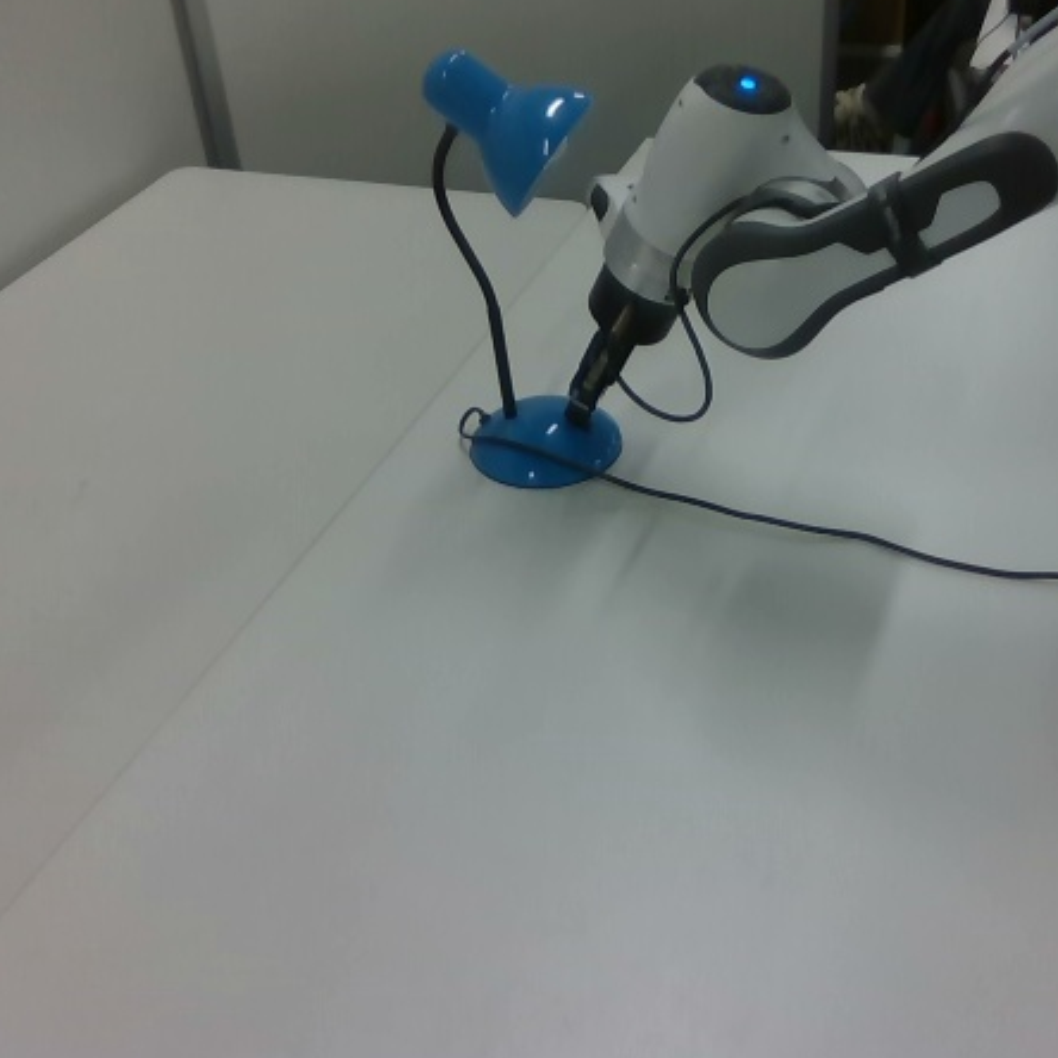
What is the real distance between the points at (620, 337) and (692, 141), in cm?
19.2
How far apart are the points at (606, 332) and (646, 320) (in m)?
0.038
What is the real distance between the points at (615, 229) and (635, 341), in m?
0.097
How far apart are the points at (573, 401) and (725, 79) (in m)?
0.339
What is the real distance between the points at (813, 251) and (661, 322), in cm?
22.1
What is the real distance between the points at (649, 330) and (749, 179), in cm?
16.4
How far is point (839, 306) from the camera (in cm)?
99.9
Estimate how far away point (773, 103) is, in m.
1.038
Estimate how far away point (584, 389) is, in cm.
120.7
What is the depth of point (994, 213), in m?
0.931
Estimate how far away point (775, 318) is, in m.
1.007
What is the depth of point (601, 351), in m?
1.206
